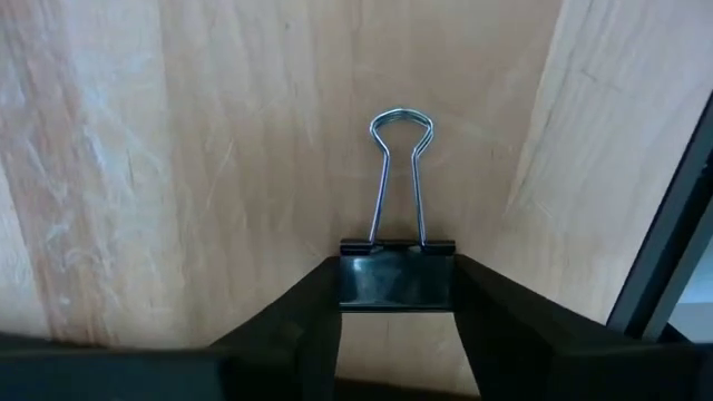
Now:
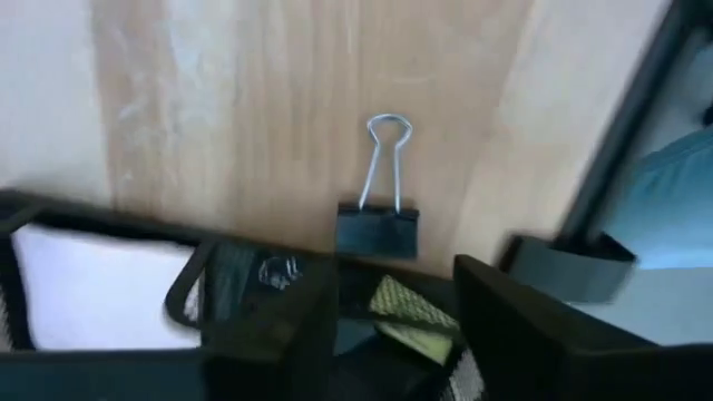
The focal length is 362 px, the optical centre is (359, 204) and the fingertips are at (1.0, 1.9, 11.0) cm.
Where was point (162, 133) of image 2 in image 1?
[95, 252]
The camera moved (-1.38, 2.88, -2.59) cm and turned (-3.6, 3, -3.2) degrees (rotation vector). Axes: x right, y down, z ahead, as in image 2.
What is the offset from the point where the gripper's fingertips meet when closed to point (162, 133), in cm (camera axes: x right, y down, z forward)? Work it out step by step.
In image 1: (95, 252)
Lens distortion: small
With the camera's turn undone = (95, 252) rotated by (3.6, -3, 3.2) degrees = (65, 215)
Disparity in x = 65 - 162 = -97 px
Pixels from centre = 65 - 359 = -294 px
Depth = (focal length · move right - pixels from centre · move ahead) / disparity = (362 · (-1.38) - (-294) · (-2.59)) / (-97) = (-499.56 - 761.46) / (-97) = -1261.02 / (-97) = 13.0 cm
Right of the camera = (x - centre x) · depth / focal length = (162 - 359) · 13.0 / 362 = -7.1 cm
Down from the camera = (y - centre y) · depth / focal length = (133 - 204) · 13.0 / 362 = -2.5 cm
Offset = (right, down, depth) - fingertips = (-7.1, -2.5, 13.0) - (1.0, 1.9, 11.0) = (-8.1, -4.4, 2.0) cm
Between the fingers? no
